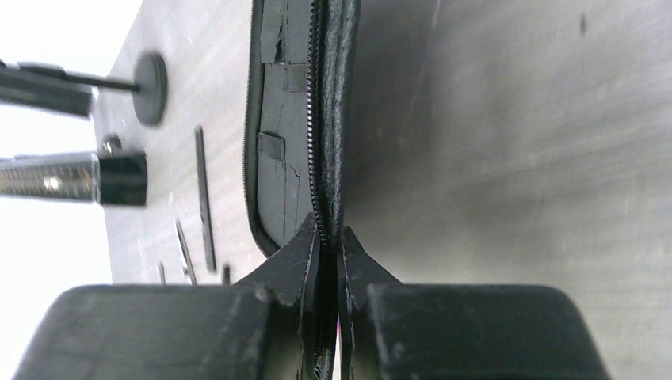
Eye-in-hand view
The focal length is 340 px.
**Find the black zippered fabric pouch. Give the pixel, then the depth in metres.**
(289, 119), 0.221 meters

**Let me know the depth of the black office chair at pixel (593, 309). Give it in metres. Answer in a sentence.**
I don't see the black office chair anywhere in the frame.

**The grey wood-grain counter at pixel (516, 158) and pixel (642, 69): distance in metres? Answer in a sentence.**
A straight line from the grey wood-grain counter at pixel (516, 158) to pixel (642, 69) would be 0.056 meters long.

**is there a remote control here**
no

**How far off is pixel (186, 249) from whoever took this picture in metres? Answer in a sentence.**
The distance from the camera to pixel (186, 249) is 0.453 meters.

